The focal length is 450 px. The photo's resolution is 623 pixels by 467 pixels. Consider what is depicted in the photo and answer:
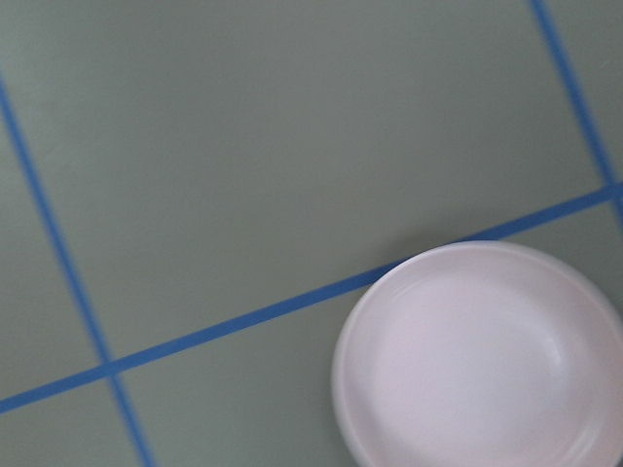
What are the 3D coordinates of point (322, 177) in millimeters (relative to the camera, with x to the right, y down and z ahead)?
(8, -43, 335)

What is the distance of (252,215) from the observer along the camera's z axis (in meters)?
0.339

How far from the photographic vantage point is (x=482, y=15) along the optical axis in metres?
0.325

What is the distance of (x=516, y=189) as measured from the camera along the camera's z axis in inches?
12.78

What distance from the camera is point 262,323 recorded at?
33.9 cm

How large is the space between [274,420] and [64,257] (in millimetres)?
204

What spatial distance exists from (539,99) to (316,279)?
0.206 metres

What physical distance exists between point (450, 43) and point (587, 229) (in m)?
0.166

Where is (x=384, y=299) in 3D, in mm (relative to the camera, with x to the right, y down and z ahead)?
(52, 45, 318)

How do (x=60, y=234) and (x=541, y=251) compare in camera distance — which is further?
(x=60, y=234)

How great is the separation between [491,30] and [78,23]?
1.019ft

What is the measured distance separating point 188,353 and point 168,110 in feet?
0.609

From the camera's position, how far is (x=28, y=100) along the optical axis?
0.351 m

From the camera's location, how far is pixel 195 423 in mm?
344

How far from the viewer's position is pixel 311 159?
13.20 inches

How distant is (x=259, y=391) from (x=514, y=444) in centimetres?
18.6

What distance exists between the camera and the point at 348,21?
33.2 cm

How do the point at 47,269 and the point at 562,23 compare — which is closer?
the point at 562,23

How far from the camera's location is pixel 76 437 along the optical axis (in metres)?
0.351

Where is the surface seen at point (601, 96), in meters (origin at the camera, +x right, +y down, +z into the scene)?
(0.206, -0.099, 0.320)

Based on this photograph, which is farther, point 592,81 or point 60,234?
point 60,234
